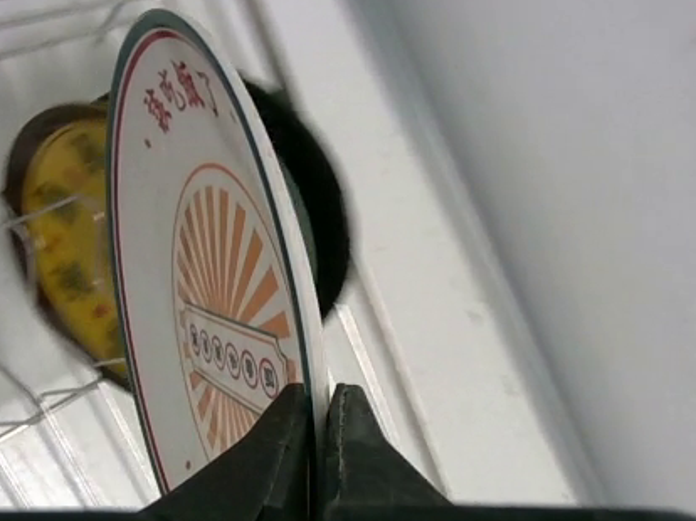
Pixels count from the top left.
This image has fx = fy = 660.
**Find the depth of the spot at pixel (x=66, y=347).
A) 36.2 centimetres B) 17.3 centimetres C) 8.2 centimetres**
A

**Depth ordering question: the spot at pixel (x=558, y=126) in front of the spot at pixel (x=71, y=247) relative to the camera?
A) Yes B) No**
B

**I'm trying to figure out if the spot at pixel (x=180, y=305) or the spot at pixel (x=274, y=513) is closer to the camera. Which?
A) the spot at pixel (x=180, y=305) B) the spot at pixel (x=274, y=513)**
B

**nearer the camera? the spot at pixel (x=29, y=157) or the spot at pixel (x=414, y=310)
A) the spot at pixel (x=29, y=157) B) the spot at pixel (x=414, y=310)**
A

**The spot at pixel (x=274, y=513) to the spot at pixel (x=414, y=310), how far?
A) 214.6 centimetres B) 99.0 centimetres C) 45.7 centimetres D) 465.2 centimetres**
C

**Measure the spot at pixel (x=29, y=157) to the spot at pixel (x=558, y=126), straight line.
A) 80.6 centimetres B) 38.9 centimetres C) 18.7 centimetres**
B

